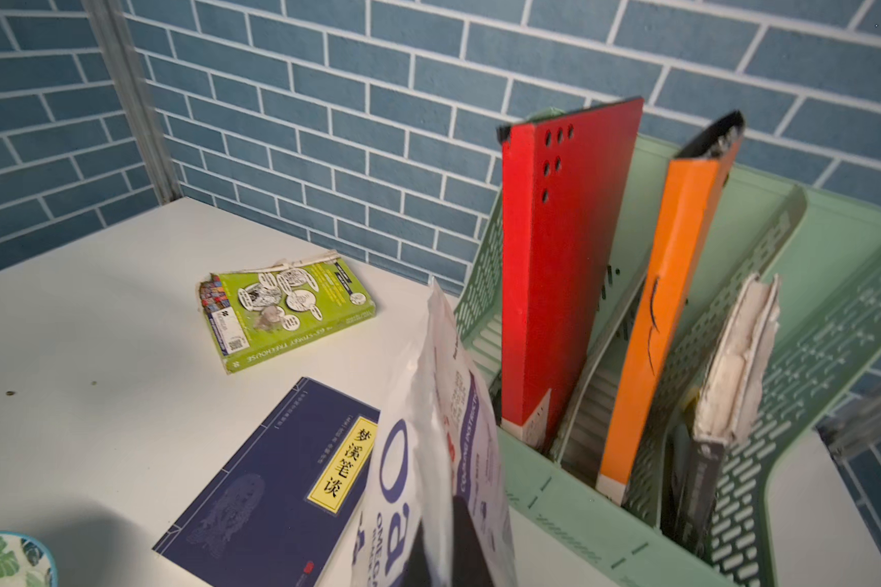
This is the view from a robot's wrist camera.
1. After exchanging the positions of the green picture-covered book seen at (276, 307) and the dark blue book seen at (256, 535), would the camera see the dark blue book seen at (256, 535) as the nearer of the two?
no
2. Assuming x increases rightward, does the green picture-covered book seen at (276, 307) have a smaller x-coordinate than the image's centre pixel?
yes
